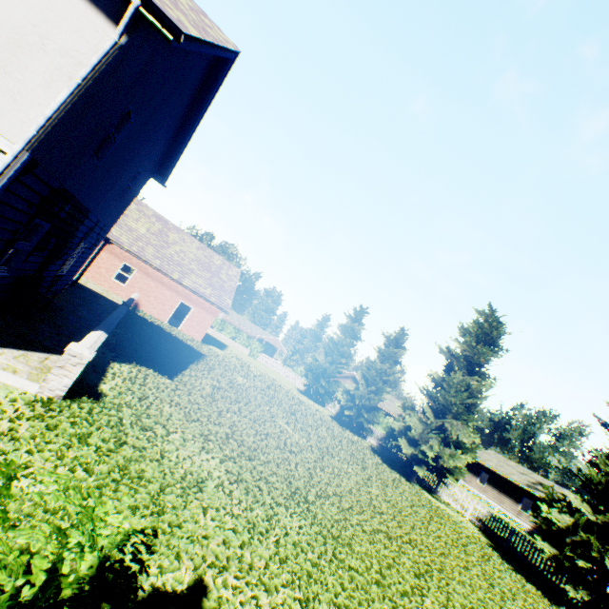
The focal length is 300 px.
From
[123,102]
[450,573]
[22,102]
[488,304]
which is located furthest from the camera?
[488,304]

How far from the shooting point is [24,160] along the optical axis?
5.10 m

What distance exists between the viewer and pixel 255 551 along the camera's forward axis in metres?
4.89

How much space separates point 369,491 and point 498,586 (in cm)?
484

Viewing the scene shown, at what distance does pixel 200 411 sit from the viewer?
952 centimetres

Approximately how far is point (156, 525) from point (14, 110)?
6.87m

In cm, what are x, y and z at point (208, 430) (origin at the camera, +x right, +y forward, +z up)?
(-272, 865, -358)

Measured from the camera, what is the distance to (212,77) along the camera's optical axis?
11.8 metres

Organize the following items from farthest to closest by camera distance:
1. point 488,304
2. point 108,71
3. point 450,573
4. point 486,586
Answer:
1. point 488,304
2. point 486,586
3. point 450,573
4. point 108,71

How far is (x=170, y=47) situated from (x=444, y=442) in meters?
24.0

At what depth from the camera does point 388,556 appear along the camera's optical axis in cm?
752

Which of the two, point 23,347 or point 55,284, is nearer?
point 23,347

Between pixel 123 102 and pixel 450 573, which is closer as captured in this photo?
pixel 123 102

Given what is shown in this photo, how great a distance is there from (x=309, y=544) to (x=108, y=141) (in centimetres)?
1074

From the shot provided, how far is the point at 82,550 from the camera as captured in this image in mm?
2234

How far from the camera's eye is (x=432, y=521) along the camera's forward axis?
526 inches

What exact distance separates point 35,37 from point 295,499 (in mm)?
10477

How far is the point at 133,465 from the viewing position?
5078 mm

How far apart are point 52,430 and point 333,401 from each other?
103 feet

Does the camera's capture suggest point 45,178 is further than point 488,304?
No

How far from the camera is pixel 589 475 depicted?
44.2 ft

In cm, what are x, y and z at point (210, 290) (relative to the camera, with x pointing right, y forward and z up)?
(-819, 2661, 121)

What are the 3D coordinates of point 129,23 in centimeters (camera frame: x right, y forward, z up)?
(-309, 538, 497)
